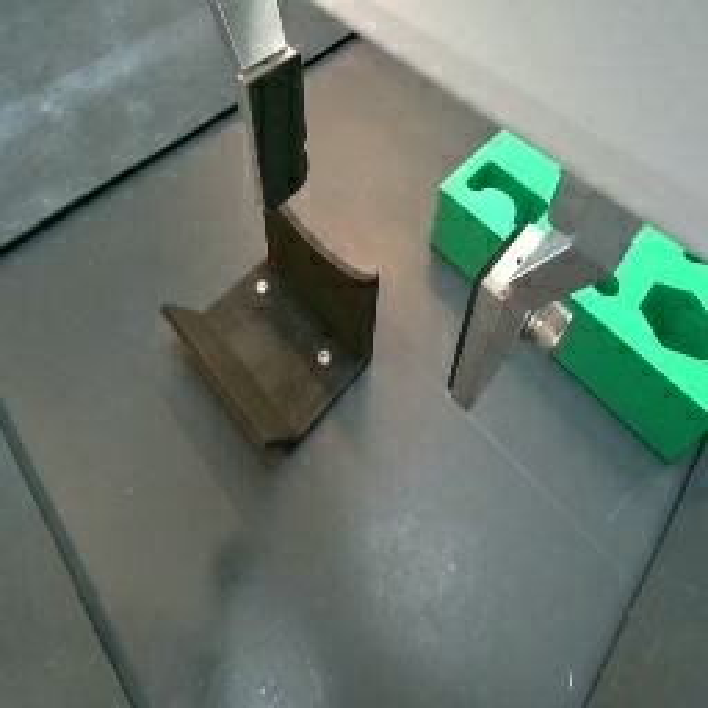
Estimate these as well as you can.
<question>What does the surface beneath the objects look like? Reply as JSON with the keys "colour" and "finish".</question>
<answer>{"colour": "dark grey", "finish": "smooth with scuffs"}</answer>
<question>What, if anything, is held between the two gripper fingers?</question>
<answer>Nothing</answer>
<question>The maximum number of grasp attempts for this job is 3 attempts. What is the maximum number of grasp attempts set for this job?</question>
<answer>3 attempts</answer>
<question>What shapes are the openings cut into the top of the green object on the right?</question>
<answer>One visible opening is a hexagon and another is an irregular, curved cut-out.</answer>
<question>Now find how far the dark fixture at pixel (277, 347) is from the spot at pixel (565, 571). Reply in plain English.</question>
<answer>Somewhere around 23.2cm.</answer>
